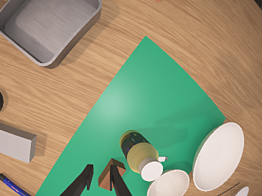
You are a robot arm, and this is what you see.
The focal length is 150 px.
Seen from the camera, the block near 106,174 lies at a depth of 25.6 cm.
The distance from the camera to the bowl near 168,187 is 31.7 cm.
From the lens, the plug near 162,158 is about 30.1 cm away.
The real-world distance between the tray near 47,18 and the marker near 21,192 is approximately 36.5 cm.
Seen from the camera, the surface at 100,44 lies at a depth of 25.9 cm.
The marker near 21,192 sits 22.2 cm from the camera.
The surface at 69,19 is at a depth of 23.7 cm.
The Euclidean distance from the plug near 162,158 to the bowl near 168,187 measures 9.1 cm.
